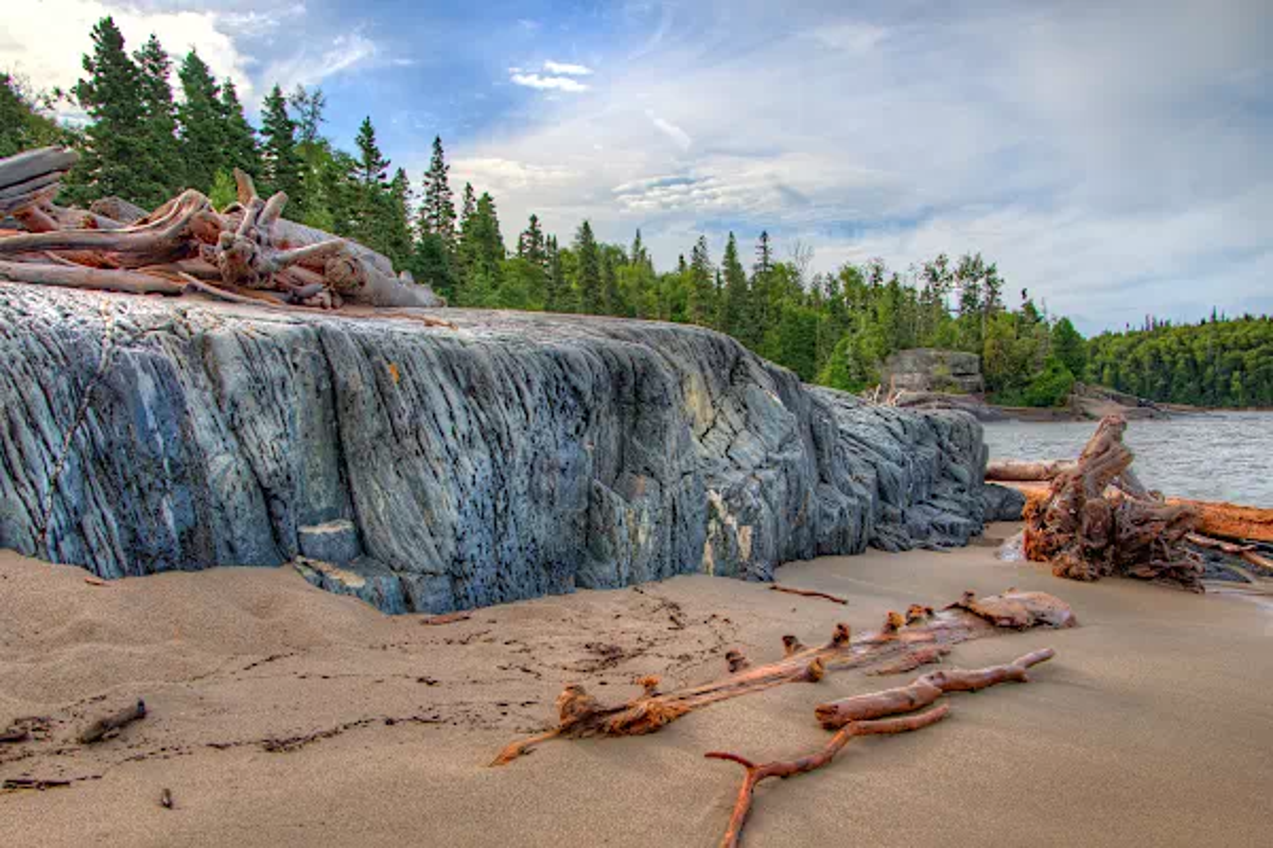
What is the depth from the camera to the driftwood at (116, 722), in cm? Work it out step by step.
Edge pixels: (77, 741), (146, 704)
Real size across the line of sight ≈ 30.2 cm
Size in pixels = √((146 - 77)² + (741 - 704)²) = 78 px
Focal length ≈ 690 px
Depth = focal length · real size / size in pixels = 690 · 30.2 / 78 = 267.2 cm
